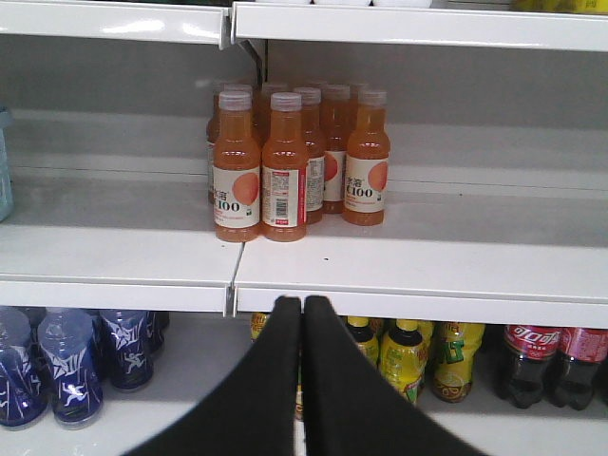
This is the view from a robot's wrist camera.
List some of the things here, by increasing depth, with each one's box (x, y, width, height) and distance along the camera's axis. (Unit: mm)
1. orange sauce bottle: [214, 91, 46, 151], 605 mm
2. orange sauce bottle: [262, 92, 47, 149], 610 mm
3. orange sauce bottle: [223, 84, 40, 65], 618 mm
4. orange sauce bottle: [294, 87, 31, 137], 651 mm
5. dark blue bottle: [38, 308, 65, 120], 660 mm
6. yellow bottle: [380, 319, 48, 86], 660 mm
7. orange sauce bottle: [254, 82, 34, 62], 667 mm
8. orange sauce bottle: [343, 89, 47, 137], 673 mm
9. orange sauce bottle: [349, 83, 20, 48], 705 mm
10. orange sauce bottle: [321, 85, 30, 129], 707 mm
11. orange sauce bottle: [206, 82, 18, 121], 719 mm
12. dark soda bottle: [495, 325, 66, 83], 737 mm
13. yellow bottle: [432, 322, 52, 81], 739 mm
14. dark soda bottle: [544, 328, 64, 82], 754 mm
15. dark blue bottle: [100, 310, 53, 82], 769 mm
16. dark blue bottle: [146, 311, 18, 44], 834 mm

